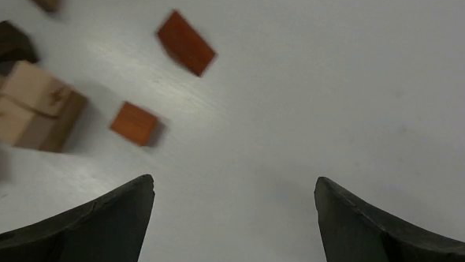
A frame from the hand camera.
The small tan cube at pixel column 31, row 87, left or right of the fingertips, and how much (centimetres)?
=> Around 15.8 centimeters left.
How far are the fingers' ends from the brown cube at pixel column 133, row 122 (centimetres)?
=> approx 16.1 centimeters
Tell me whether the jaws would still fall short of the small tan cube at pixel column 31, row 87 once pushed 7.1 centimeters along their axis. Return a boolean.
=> True
